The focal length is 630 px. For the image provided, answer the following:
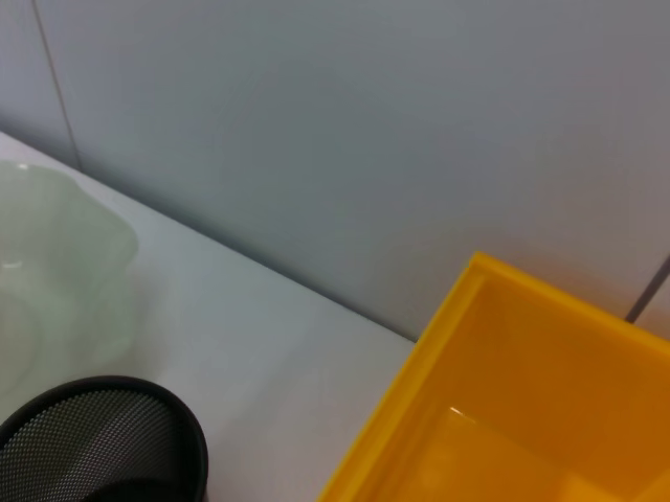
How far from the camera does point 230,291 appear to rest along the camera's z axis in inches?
16.55

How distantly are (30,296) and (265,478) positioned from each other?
0.188 meters

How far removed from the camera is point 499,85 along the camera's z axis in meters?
0.278

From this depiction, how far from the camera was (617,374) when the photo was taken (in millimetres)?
301

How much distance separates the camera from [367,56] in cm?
30.4

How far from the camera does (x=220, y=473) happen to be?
33.9 centimetres

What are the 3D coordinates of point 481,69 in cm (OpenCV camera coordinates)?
(6.1, -8.0, 27.8)

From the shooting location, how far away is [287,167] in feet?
1.247

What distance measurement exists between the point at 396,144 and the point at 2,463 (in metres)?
0.223

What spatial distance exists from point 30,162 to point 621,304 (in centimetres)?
42.2

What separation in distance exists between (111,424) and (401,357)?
0.185 metres

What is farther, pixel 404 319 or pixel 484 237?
pixel 404 319

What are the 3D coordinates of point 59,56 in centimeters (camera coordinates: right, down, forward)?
(-18.9, -13.1, 42.8)

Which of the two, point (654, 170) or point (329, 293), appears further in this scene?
point (329, 293)

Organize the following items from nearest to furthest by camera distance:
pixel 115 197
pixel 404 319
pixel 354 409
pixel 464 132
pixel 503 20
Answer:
pixel 503 20, pixel 464 132, pixel 354 409, pixel 404 319, pixel 115 197

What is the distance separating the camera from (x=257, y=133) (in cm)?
37.6

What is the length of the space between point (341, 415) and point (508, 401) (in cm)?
9.4

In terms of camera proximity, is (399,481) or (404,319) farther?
(404,319)

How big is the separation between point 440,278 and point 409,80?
122 millimetres

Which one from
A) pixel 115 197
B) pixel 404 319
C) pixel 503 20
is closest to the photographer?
pixel 503 20

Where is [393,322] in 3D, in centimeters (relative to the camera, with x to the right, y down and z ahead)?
(3.4, 4.6, 41.6)

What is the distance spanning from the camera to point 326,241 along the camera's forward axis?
1.321ft

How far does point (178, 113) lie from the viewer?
402 mm
